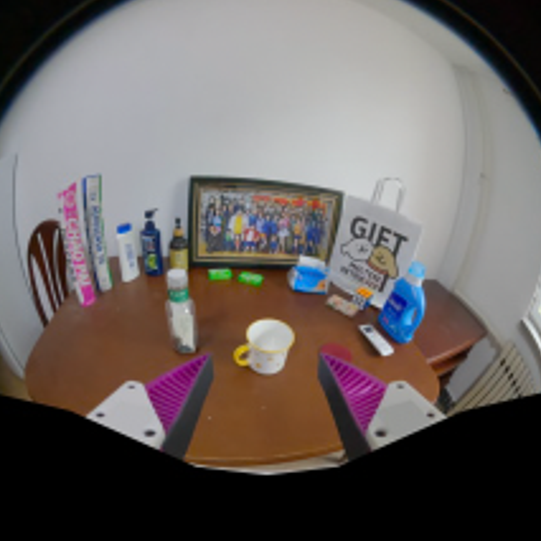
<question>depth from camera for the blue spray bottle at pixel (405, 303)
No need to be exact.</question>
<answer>0.55 meters</answer>
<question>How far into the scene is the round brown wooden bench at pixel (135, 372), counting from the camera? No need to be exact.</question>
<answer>0.38 meters</answer>
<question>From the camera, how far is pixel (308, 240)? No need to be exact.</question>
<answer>0.89 meters</answer>
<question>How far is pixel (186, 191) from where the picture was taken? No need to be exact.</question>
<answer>0.78 meters</answer>
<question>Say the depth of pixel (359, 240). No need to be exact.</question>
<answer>0.73 meters</answer>
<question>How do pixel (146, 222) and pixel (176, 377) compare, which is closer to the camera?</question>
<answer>pixel (176, 377)</answer>
